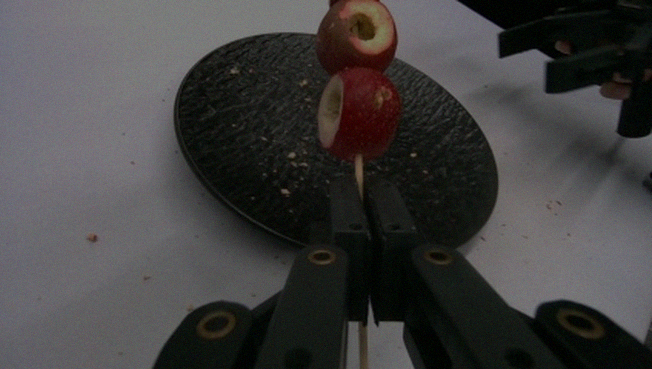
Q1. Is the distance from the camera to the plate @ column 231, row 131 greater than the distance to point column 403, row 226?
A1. Yes.

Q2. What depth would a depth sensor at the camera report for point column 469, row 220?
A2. The camera is 187 mm from point column 469, row 220.

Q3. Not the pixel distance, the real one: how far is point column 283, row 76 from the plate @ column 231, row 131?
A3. ~75 mm

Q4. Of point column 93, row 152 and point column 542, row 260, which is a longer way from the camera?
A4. Point column 542, row 260 is deeper.

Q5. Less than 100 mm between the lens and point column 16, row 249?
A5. No.

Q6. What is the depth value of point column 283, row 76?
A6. Point column 283, row 76 sits about 247 mm away.

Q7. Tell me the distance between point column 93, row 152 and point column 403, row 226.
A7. About 179 mm, straight-line.

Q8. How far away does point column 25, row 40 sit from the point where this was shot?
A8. It's about 223 mm away.

